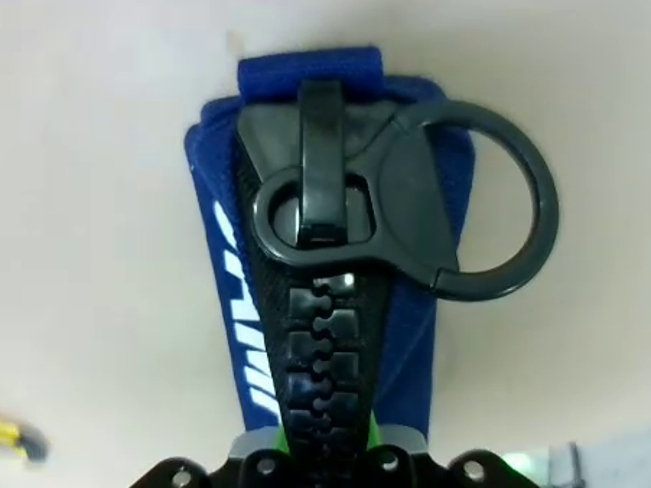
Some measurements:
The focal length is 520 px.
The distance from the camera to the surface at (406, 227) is 9.8 centimetres.
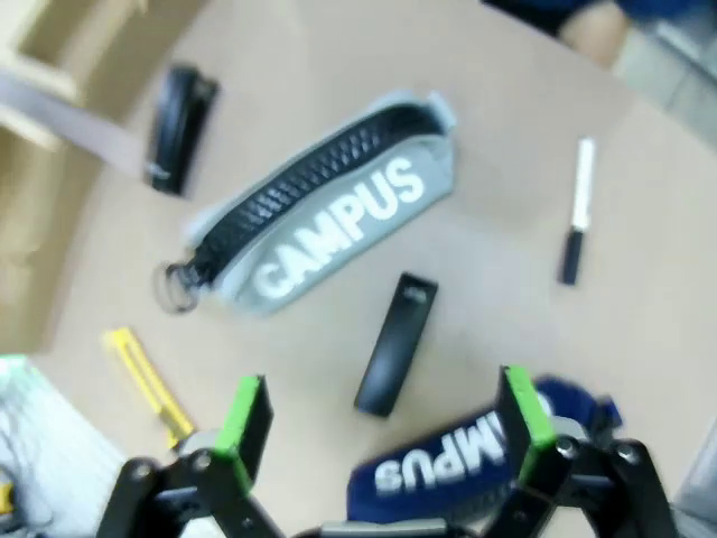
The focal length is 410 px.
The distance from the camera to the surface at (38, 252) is 32.0 centimetres.
